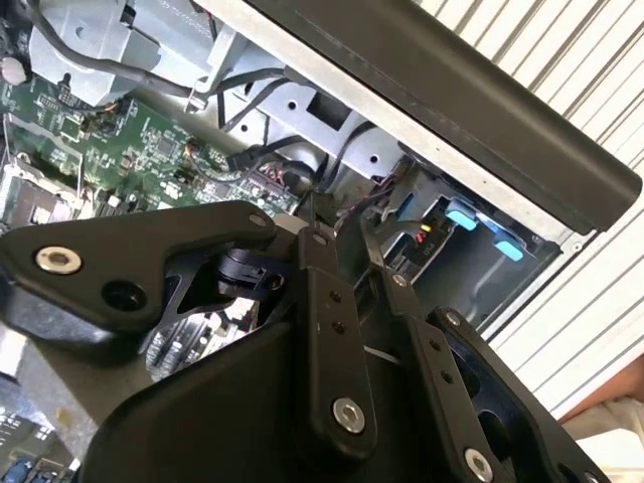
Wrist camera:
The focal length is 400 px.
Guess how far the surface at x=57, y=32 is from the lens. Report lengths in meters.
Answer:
0.226 meters
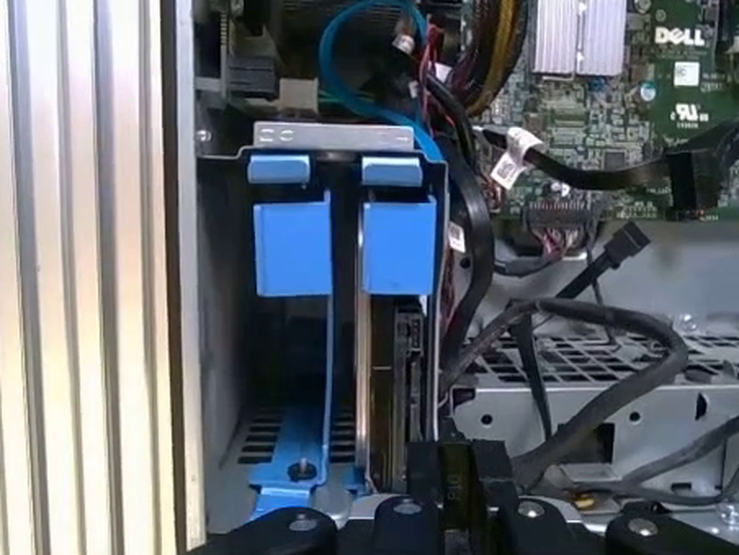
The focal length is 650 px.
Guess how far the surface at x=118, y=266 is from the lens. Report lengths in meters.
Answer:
0.332 meters
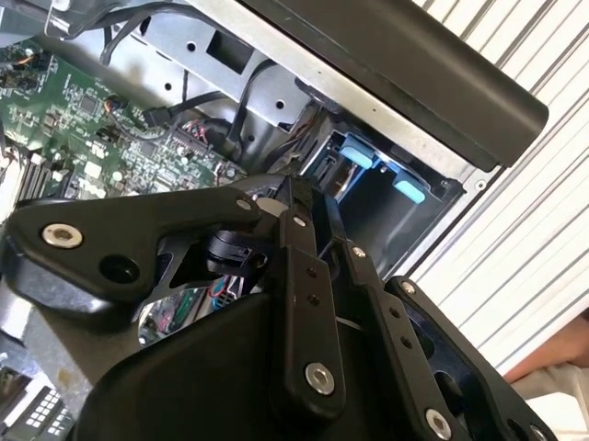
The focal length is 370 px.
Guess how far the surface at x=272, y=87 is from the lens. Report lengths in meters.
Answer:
0.219 meters
